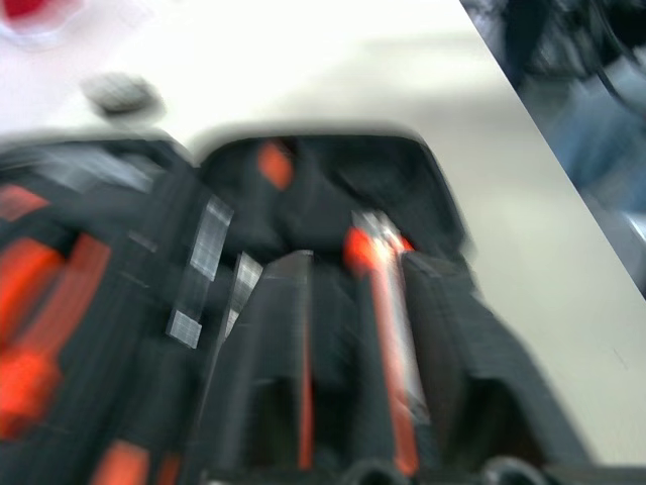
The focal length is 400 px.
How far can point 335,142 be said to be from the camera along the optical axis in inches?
9.59

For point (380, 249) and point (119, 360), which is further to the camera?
point (380, 249)

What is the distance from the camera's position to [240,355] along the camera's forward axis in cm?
6.2

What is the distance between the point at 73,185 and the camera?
225 millimetres

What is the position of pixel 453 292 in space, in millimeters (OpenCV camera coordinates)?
(24, 9, 73)

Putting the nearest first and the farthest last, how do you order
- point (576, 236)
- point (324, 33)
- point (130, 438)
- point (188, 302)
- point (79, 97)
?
point (130, 438)
point (188, 302)
point (576, 236)
point (79, 97)
point (324, 33)

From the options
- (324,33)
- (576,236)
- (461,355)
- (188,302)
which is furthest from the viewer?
(324,33)

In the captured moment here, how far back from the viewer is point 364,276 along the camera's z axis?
17.2 cm

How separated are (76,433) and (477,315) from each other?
12.7cm

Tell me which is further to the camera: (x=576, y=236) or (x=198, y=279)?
(x=576, y=236)

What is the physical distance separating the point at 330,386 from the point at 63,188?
0.614 feet

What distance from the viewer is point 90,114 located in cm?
33.9

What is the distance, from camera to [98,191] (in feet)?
0.72

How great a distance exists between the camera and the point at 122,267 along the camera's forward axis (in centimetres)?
17.4

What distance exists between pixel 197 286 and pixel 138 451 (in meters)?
0.07

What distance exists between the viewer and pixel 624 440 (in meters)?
0.14

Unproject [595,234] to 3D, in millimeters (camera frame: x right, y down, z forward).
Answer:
(149, -6, 213)

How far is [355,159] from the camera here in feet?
0.79

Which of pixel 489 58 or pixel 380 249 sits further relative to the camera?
pixel 489 58

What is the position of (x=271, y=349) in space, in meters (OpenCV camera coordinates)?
(-0.008, 0.016, 0.063)

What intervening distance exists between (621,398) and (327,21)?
474 mm

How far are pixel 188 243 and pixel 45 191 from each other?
0.10 m

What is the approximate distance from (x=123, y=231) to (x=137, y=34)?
40.3cm
